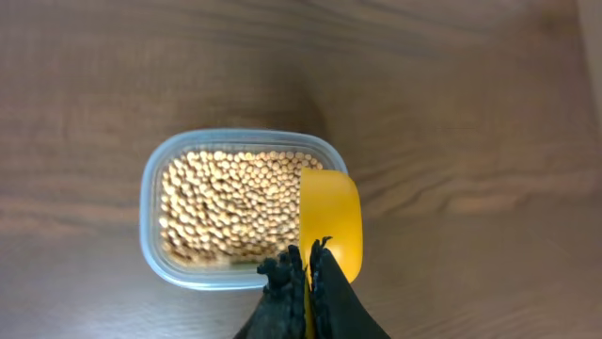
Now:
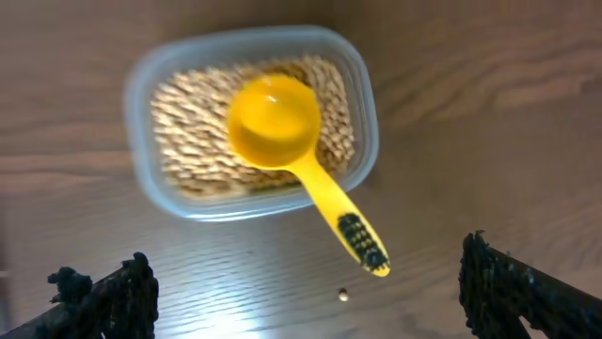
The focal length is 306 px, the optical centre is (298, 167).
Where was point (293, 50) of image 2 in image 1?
[289, 148]
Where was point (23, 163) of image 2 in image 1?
[18, 207]
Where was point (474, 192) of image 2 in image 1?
[428, 284]
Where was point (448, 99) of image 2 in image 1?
[410, 199]
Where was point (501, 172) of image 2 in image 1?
[452, 269]
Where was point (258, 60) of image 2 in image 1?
[259, 152]
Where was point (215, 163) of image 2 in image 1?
[207, 233]
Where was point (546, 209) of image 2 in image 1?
[489, 307]
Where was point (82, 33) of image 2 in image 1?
[108, 101]
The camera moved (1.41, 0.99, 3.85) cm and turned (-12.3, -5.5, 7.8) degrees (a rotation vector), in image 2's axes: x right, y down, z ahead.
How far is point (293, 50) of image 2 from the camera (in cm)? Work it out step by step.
Same point in image 1: (289, 148)
Lens distortion: small
Without the rotation = (289, 148) rotated by (12.3, 5.5, -7.8) degrees = (311, 80)
Shift in y = 80 - 50 = 30 px
Pixels from centre = 80 - 167 = -87 px
Depth = (focal length · move down - pixels from centre · move ahead) / shift = (306 · 0.99 - (-87) · 3.85) / 30 = (302.94 - (-334.95)) / 30 = 637.89 / 30 = 21.3 cm
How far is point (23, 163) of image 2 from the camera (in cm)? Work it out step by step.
Same point in image 1: (18, 207)
Lens distortion: small
Without the rotation = (18, 207) rotated by (12.3, 5.5, -7.8) degrees = (74, 173)
Shift in x = 74 - 23 = 51 px
Pixels from centre = 74 - 298 = -224 px
Depth = (focal length · move right - pixels from centre · move ahead) / shift = (306 · 1.41 - (-224) · 3.85) / 51 = (431.46 - (-862.4)) / 51 = 1293.86 / 51 = 25.4 cm
